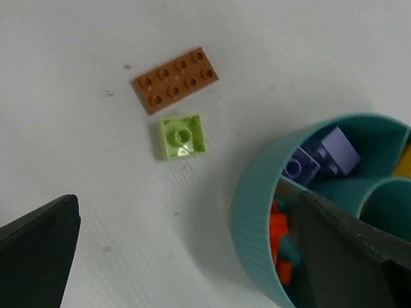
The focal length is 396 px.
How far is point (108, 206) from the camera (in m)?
0.302
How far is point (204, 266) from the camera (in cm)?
31.6
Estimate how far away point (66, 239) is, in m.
0.136
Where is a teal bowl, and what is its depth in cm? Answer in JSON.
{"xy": [251, 227], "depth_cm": 25.8}
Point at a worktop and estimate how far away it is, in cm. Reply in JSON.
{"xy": [148, 257], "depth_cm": 30.6}
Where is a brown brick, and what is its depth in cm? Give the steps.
Position in the image: (174, 80)
Endpoints: (139, 98), (210, 63)
Size in pixels = √((210 − 139)² + (98 − 63)²) = 79 px
Physical size ≈ 6.6 cm
Depth = focal length × physical size / size in pixels = 396 × 6.6 / 79 = 33.1 cm
